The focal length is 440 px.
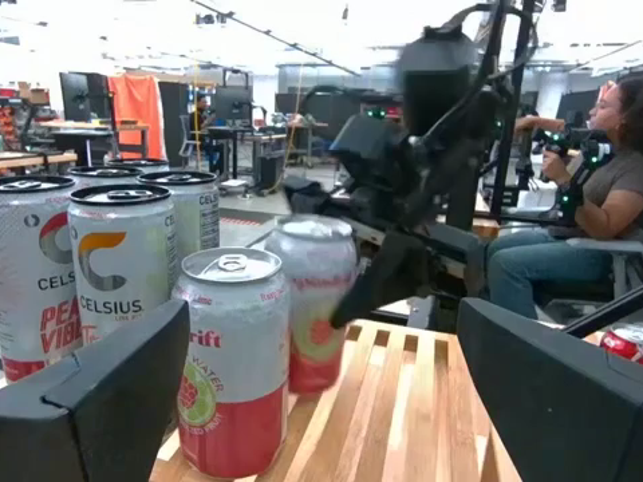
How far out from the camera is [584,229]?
1699 millimetres

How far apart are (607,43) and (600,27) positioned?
18.1 centimetres

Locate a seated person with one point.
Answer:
(631, 177)

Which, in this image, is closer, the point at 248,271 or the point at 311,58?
the point at 248,271

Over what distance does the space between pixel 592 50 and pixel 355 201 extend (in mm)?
5516

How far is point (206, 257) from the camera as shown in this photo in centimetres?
23.1

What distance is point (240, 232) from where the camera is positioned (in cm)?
393.9

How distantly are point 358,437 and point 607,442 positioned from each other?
24.3 cm

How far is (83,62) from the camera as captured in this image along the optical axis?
4852 mm

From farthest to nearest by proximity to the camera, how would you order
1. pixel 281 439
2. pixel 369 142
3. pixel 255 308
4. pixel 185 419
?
pixel 369 142 → pixel 281 439 → pixel 185 419 → pixel 255 308

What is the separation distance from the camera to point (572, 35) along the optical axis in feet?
15.338

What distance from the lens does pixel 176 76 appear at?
515.5 centimetres

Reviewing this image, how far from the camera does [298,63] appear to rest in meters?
5.197

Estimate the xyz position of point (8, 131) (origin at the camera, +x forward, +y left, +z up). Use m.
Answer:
(3.371, 2.581, 0.903)

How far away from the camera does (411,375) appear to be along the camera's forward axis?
36.4 cm

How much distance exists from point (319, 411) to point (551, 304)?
1714 mm

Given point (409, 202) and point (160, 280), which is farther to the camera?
point (409, 202)

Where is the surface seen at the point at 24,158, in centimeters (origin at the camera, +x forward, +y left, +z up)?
(303.5, 219.7, 61.1)
